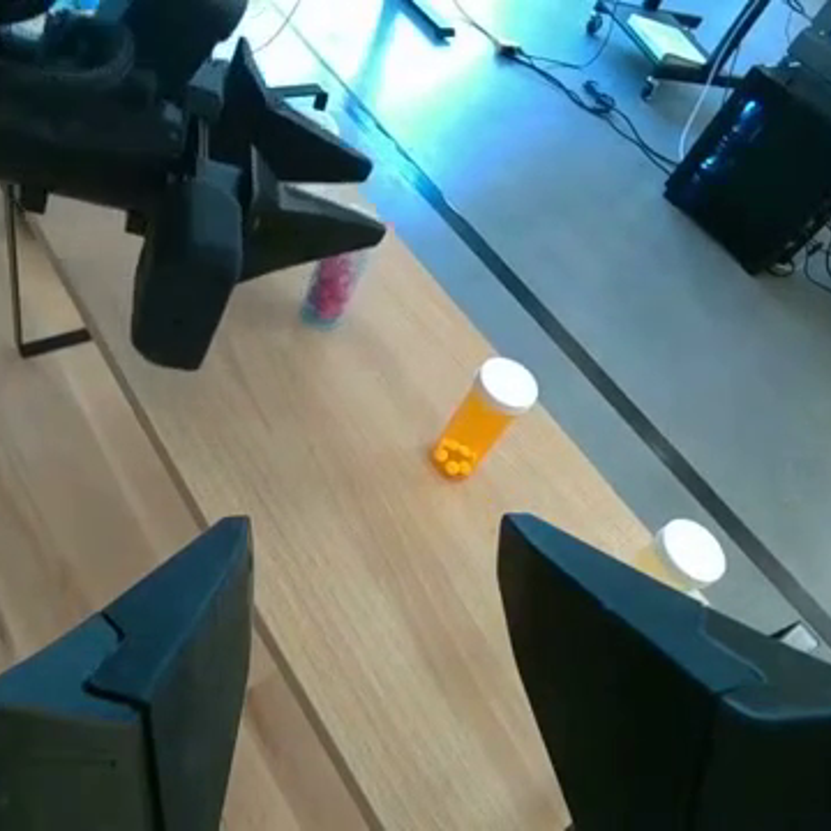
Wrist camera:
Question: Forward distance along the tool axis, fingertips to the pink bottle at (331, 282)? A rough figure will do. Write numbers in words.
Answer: twenty-eight centimetres

